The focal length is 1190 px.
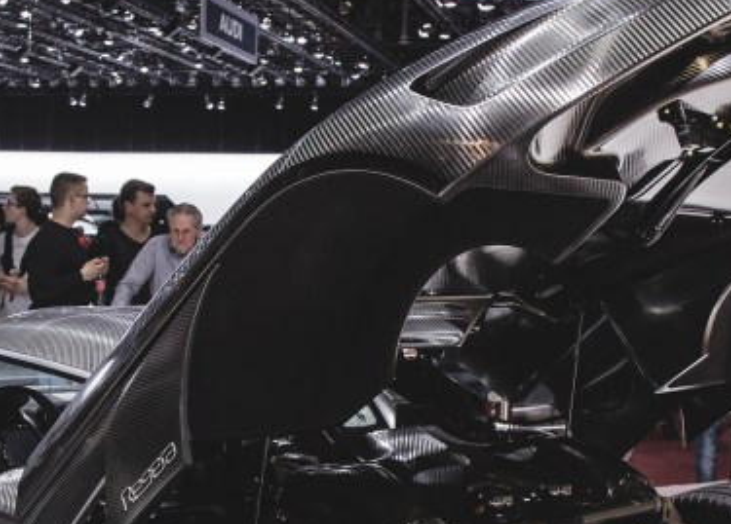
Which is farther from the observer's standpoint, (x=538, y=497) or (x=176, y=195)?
(x=176, y=195)

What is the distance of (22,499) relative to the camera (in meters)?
2.72

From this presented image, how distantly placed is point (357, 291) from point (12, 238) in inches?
325

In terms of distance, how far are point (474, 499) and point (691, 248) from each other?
2.65 ft

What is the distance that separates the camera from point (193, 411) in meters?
2.38

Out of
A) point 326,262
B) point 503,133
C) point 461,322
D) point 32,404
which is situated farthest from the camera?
point 32,404

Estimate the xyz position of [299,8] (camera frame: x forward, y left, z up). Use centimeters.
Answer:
(1681, 92, 345)

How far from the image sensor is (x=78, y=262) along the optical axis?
736 centimetres

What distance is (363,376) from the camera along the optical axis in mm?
2388

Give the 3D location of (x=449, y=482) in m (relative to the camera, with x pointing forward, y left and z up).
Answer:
(3.01, -0.21, -0.56)

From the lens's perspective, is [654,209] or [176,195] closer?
[654,209]

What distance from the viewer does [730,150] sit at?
7.15ft

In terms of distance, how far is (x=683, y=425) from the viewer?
11.2 feet

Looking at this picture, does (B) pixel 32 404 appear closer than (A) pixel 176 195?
Yes

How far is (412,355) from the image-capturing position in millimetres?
3540

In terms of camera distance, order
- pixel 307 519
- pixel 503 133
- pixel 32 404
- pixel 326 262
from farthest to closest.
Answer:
pixel 32 404 → pixel 307 519 → pixel 326 262 → pixel 503 133

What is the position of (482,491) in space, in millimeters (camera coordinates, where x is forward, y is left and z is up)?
(2967, -295, -580)

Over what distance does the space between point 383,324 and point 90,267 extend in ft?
17.2

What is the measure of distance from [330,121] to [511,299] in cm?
127

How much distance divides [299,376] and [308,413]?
0.09 m

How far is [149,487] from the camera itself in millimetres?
2440

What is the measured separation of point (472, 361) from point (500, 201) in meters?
1.45

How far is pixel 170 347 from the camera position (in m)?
2.39
